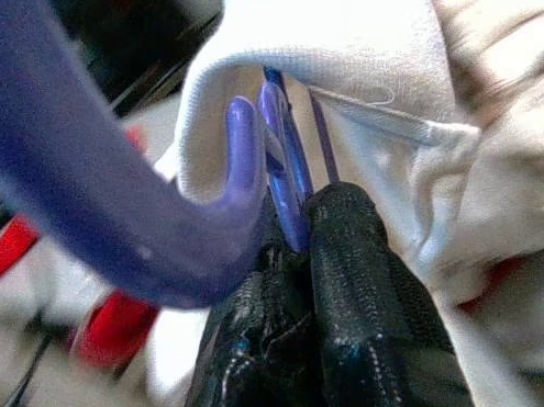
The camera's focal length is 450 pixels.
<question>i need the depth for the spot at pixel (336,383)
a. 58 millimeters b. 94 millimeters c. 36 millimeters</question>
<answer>a</answer>
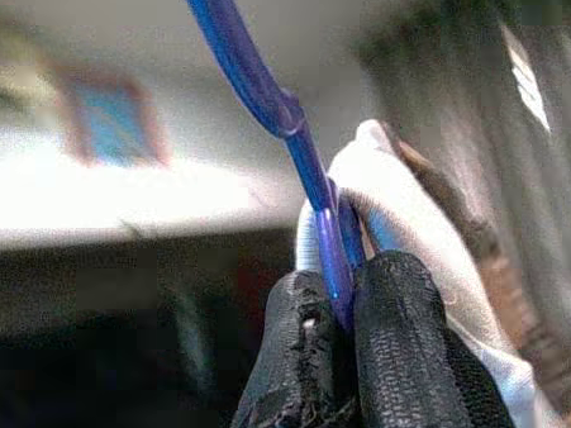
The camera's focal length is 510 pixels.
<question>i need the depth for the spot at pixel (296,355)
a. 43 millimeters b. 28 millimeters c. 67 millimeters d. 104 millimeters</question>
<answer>c</answer>
